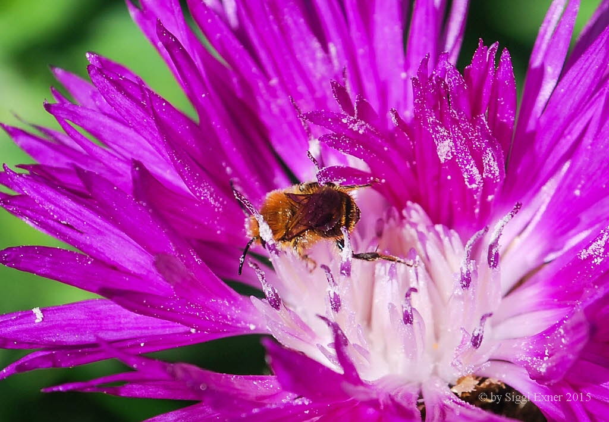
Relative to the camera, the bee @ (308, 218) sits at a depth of 8.7 centimetres.
